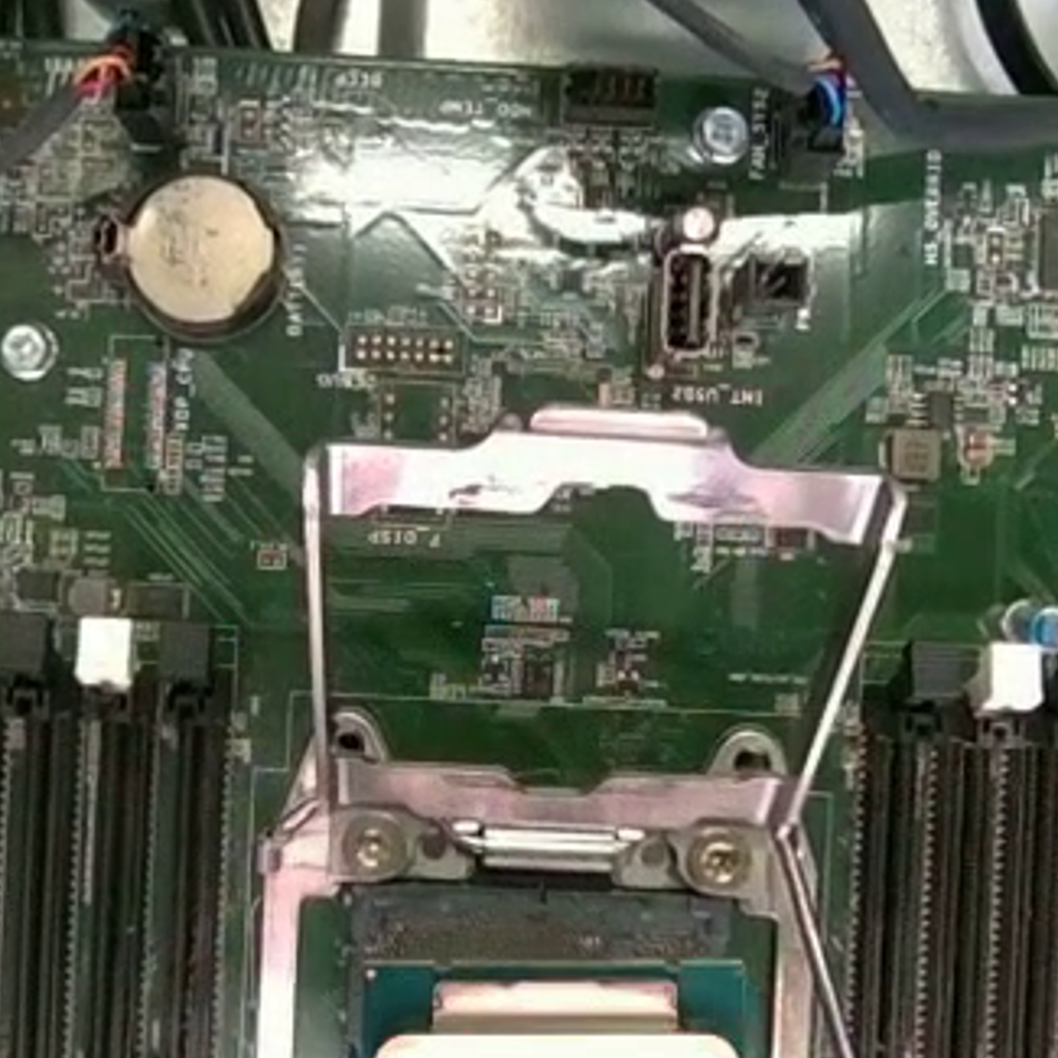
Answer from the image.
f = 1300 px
- If someone looked at this image through the back of the sheet, on which side of the round coin battery located at (196,255) would they see the socket, left or right?
= left
- If I stand where the camera is, which way do I move my hand to go from the round coin battery located at (196,255) to the socket, right or left?
= right
